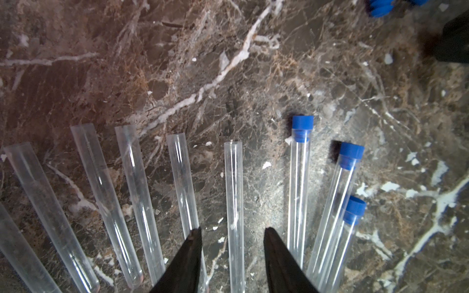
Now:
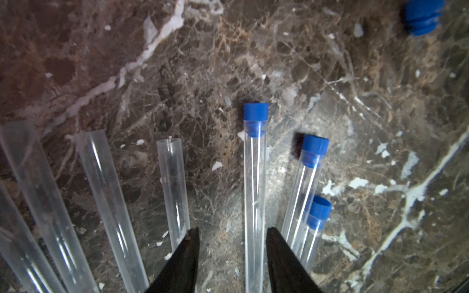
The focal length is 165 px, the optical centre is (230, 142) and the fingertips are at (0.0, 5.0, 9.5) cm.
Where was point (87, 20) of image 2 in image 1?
[181, 54]
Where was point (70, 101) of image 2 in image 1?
[162, 111]
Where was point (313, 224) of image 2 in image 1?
[350, 219]
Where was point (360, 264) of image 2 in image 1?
[392, 264]
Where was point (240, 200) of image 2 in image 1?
[284, 195]
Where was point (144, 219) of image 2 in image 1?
[205, 206]
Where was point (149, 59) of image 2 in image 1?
[221, 82]
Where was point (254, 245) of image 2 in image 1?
[295, 236]
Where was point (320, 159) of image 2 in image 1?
[356, 163]
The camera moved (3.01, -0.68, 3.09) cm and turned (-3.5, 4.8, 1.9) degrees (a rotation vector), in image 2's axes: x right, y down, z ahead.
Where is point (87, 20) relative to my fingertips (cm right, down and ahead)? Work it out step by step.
Match in image 1: (181, 54)
Lens distortion: small
Corrected for the turn = (181, 54) rotated by (3.5, -4.8, -1.9) degrees = (160, 40)
Disparity in x = 160 - 87 = 73 px
Pixels from centre = 160 - 230 = -70 px
Depth = (focal length * move right - pixels from centre * move ahead) / disparity = (165 * 3.01 - (-70) * 3.09) / 73 = (496.65 - (-216.3)) / 73 = 712.95 / 73 = 9.8 cm
Right of the camera: about -8.5 cm
Down from the camera: about -6.9 cm
Offset = (right, down, depth) - fingertips = (-8.5, -6.9, 9.8) - (0.0, 5.0, 9.5) = (-8.5, -11.9, 0.3) cm
Between the fingers? no
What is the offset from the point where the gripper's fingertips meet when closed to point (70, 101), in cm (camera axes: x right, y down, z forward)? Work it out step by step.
Match in image 1: (162, 111)
Lens distortion: small
Corrected for the turn = (162, 111) rotated by (3.5, -4.8, -1.9) degrees = (143, 102)
Disparity in x = 143 - 70 = 73 px
Pixels from centre = 143 - 230 = -87 px
Depth = (focal length * move right - pixels from centre * move ahead) / disparity = (165 * 3.01 - (-87) * 3.09) / 73 = (496.65 - (-268.83)) / 73 = 765.48 / 73 = 10.5 cm
Right of the camera: about -10.3 cm
Down from the camera: about -2.5 cm
Offset = (right, down, depth) - fingertips = (-10.3, -2.5, 10.5) - (0.0, 5.0, 9.5) = (-10.3, -7.5, 1.0) cm
Between the fingers? no
